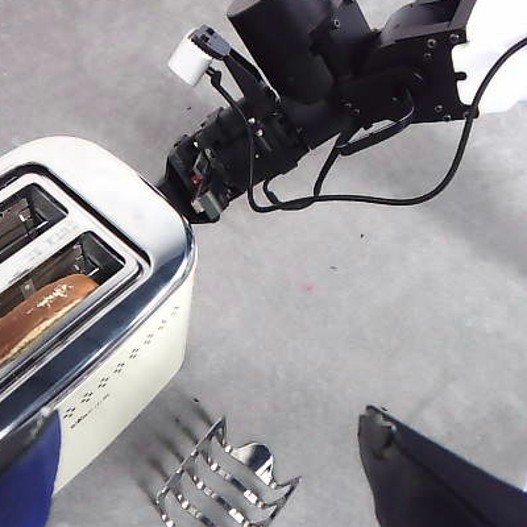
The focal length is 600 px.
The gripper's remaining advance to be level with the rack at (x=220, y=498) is 28.2 cm.
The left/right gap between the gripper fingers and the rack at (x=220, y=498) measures 0.7 cm right.
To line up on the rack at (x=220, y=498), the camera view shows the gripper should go down.
